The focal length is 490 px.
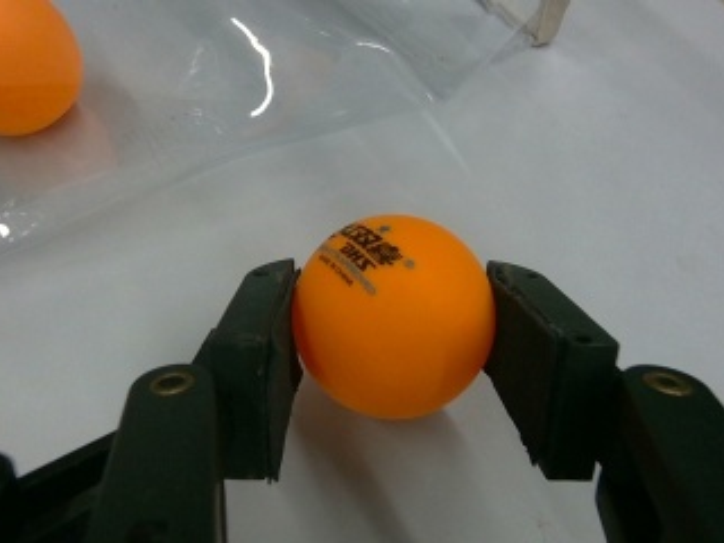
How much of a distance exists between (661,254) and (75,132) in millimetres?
185

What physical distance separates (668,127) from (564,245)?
3.09 inches

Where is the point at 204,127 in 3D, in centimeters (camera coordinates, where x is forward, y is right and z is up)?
(15.3, -4.9, 4.5)

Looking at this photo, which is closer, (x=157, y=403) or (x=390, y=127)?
(x=157, y=403)

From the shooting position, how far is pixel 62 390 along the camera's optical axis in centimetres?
11.2

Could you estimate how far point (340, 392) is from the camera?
7.8 cm

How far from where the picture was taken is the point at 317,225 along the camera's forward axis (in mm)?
143

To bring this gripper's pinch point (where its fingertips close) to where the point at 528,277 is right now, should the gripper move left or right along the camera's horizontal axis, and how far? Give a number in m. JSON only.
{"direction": "right", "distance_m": 0.024}

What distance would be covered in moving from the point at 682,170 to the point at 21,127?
213 mm

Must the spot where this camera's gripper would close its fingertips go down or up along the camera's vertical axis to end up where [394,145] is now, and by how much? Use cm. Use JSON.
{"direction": "up", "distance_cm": 4.8}

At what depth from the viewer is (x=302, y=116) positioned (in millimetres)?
161

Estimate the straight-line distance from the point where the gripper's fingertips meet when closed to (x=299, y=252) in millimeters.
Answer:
37

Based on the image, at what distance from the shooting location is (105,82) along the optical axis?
6.09 inches

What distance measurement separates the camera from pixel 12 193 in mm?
132

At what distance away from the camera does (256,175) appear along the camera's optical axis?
5.83 inches

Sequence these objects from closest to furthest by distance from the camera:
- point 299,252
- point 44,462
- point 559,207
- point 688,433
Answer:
point 688,433 < point 44,462 < point 299,252 < point 559,207

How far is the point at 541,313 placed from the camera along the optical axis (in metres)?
0.075

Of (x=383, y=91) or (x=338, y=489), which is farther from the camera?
(x=383, y=91)

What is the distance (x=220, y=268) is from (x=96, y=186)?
0.044 m

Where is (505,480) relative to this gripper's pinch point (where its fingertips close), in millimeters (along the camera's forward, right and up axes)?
(5, 28, -44)

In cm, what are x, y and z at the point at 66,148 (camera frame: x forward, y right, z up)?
(14.1, -8.7, 3.6)

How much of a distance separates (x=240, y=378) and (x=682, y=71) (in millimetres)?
227

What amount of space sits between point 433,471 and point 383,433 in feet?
0.047

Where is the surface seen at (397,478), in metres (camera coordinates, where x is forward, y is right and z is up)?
(0.114, 0.008, -0.048)

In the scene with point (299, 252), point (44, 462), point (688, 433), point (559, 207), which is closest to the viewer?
point (688, 433)

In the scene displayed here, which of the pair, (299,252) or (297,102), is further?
(297,102)

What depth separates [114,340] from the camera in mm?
119
